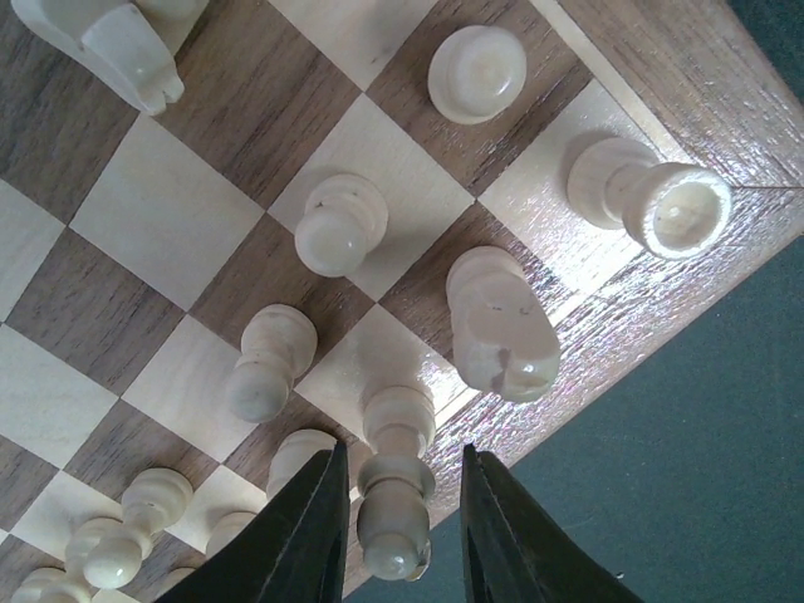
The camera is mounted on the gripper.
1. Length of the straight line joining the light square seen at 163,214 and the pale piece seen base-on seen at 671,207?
Around 93 millimeters
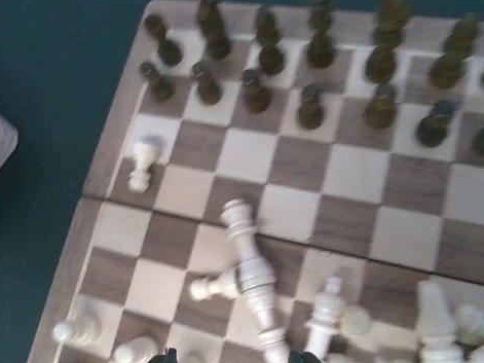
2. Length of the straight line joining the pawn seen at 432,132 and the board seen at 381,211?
Around 46 millimeters
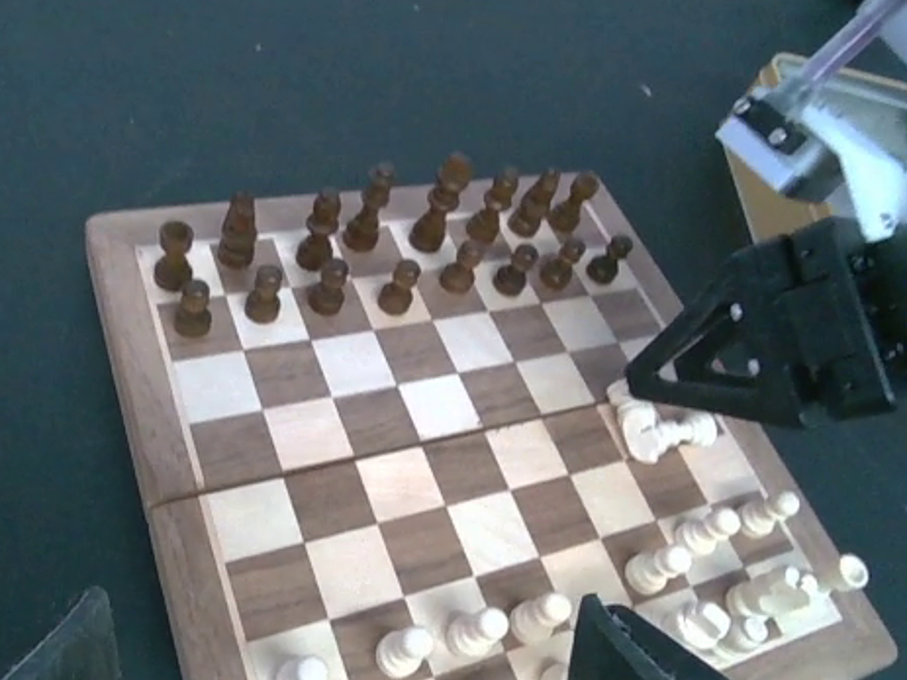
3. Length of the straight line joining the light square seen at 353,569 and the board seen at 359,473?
Around 40 millimeters
